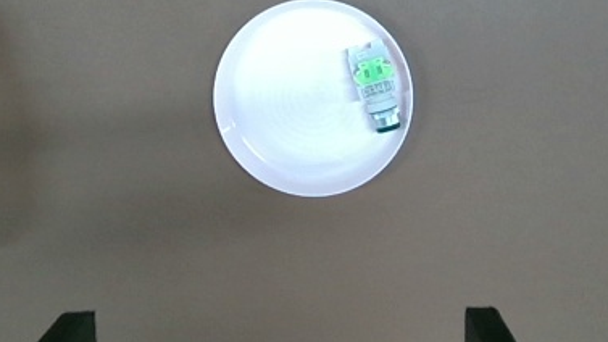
Is my end effector aligned on the pink plate near (287, 131) inside 2cm?
1: No
2: Yes
1
Compute the distance along the gripper's forward axis from the finger tips to the pink plate near (287, 131).
1: 42.7cm
2: 81.2cm
1
